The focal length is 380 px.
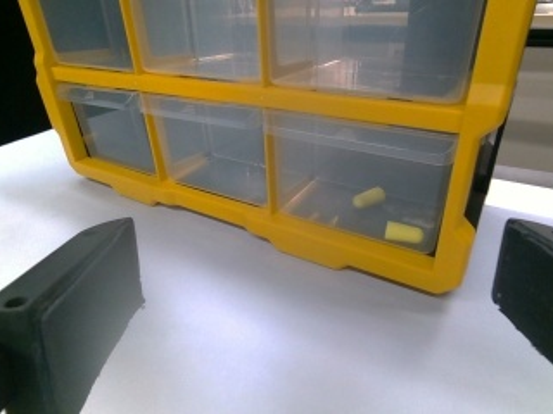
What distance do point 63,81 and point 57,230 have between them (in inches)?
5.56

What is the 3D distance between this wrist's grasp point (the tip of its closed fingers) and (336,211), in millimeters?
145

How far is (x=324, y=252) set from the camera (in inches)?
10.15

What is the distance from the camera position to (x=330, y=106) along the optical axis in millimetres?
215

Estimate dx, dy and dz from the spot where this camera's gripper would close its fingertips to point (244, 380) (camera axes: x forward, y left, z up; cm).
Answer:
(8.0, 2.7, -8.3)

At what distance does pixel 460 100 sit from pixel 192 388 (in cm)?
19.7

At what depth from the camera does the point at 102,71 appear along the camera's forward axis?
1.037ft

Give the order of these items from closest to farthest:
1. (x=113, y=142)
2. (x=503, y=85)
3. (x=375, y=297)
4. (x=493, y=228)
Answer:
(x=503, y=85), (x=375, y=297), (x=493, y=228), (x=113, y=142)

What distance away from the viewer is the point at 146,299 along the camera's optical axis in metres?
0.247

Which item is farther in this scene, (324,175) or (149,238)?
(149,238)

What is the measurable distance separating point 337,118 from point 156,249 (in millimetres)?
172

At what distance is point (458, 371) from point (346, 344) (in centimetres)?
5.7

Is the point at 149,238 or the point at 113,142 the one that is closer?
the point at 149,238

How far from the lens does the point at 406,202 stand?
22.3 centimetres

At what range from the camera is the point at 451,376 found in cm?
18.6

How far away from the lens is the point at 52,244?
1.012 ft

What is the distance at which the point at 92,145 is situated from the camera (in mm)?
390

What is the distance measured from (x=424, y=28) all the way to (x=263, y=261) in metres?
0.176

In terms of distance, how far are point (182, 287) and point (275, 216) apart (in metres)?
0.082

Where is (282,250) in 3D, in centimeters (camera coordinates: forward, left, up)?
(27.8, -0.5, -3.3)

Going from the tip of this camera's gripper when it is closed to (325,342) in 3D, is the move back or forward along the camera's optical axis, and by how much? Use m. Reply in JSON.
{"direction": "forward", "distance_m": 0.097}

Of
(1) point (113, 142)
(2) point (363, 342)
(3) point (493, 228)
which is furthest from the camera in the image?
(1) point (113, 142)

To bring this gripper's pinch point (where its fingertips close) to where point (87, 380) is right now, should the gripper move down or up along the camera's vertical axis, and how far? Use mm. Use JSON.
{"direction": "down", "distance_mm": 27}

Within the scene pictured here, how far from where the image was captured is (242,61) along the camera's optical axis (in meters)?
0.244

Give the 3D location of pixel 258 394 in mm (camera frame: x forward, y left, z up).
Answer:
(186, 9, -93)

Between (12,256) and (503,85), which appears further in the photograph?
(12,256)

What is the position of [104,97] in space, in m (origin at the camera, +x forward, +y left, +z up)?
(0.320, 0.146, 0.093)
